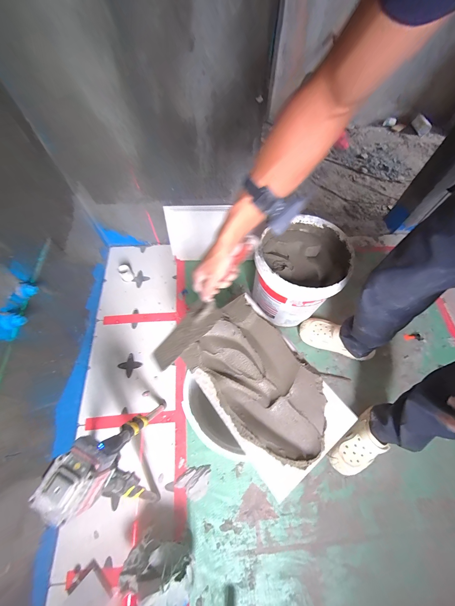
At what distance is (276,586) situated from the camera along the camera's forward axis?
2.271 feet

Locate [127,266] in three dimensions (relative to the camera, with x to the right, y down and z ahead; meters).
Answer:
(-0.449, -0.163, 1.067)

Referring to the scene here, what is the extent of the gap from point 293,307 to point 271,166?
55.2 cm

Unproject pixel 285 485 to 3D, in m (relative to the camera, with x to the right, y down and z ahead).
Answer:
(0.114, 0.358, 0.468)

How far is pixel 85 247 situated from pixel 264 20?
2.890ft

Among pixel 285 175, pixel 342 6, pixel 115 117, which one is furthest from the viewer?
pixel 342 6

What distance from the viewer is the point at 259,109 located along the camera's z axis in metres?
0.698

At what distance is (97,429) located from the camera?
831 millimetres

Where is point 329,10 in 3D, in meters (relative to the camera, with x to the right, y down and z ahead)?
(0.496, -1.426, 1.162)

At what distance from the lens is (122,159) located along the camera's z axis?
31.03 inches

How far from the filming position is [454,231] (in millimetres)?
408

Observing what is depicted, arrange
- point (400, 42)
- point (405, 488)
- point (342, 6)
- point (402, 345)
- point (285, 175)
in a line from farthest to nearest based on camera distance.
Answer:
1. point (342, 6)
2. point (402, 345)
3. point (405, 488)
4. point (285, 175)
5. point (400, 42)

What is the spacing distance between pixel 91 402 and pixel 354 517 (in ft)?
3.151

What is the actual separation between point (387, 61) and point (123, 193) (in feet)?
2.950

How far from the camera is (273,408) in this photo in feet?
1.713

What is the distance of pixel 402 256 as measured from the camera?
494 millimetres

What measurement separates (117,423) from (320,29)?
2.038 meters

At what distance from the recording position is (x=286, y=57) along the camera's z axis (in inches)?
49.49

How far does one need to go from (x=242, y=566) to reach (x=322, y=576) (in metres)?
0.235

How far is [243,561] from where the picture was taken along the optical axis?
0.709 m

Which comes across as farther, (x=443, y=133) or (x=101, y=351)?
(x=443, y=133)

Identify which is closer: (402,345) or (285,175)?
(285,175)

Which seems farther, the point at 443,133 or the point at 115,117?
the point at 443,133
